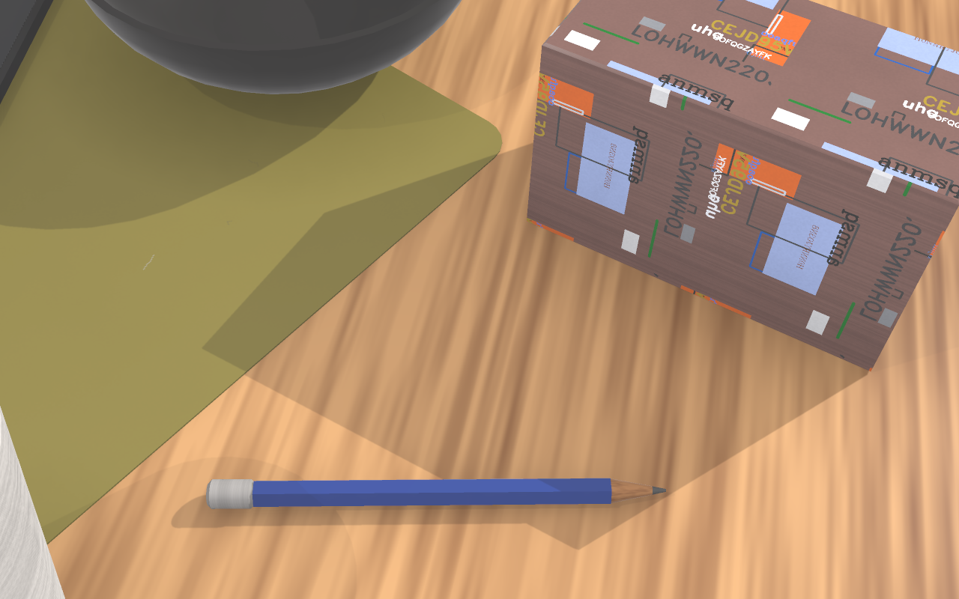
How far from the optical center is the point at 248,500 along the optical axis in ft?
0.989

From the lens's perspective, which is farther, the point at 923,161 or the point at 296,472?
the point at 296,472

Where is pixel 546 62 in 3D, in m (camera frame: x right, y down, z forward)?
(0.019, -0.068, 0.320)

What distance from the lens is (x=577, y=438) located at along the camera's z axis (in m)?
0.323

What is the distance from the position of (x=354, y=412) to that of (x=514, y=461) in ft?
0.161

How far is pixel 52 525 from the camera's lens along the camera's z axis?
0.989ft

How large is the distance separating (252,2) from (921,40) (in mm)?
248

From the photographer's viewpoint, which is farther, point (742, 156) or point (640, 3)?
point (640, 3)

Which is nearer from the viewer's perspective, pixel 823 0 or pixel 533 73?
pixel 533 73

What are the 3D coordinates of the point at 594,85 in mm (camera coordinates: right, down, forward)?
(33, -61, 316)

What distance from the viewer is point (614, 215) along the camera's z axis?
35.0 centimetres

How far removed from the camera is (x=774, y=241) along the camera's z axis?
323mm

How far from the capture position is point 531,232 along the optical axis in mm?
372

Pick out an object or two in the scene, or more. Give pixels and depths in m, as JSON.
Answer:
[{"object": "pencil", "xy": [420, 492], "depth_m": 0.303}]

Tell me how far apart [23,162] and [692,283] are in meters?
0.230

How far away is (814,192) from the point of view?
0.992 feet

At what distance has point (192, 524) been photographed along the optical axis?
11.95 inches

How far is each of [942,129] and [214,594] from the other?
8.98 inches
